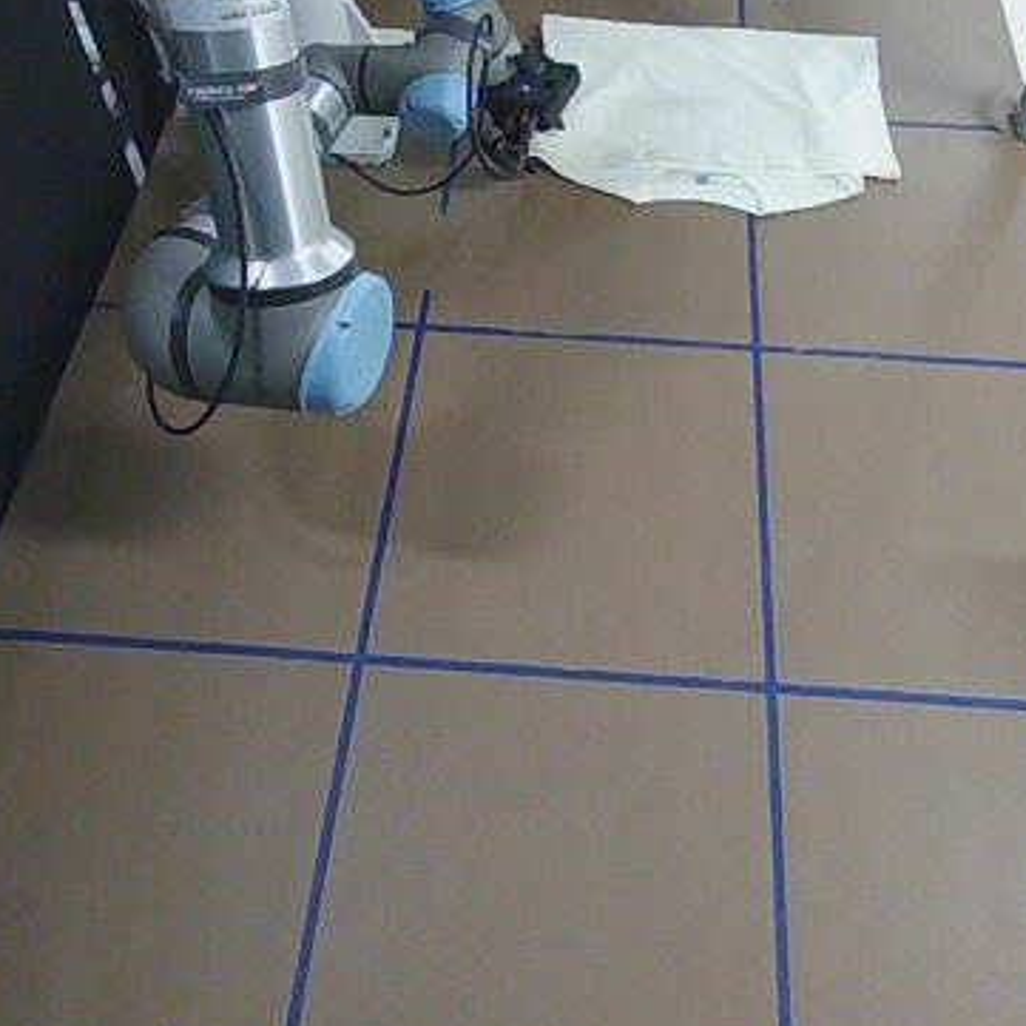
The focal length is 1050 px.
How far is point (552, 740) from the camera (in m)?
0.975
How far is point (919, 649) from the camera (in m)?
1.029
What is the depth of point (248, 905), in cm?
89.9
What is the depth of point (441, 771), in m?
0.958
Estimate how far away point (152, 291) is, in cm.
84.1
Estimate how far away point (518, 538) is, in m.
1.094
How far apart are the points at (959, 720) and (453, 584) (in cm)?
50.3
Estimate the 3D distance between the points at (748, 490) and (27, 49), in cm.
92.6
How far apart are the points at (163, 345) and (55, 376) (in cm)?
50.7
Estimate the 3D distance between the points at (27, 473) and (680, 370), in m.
0.730
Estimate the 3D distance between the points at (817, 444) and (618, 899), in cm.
50.9
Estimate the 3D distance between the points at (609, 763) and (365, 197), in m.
0.768
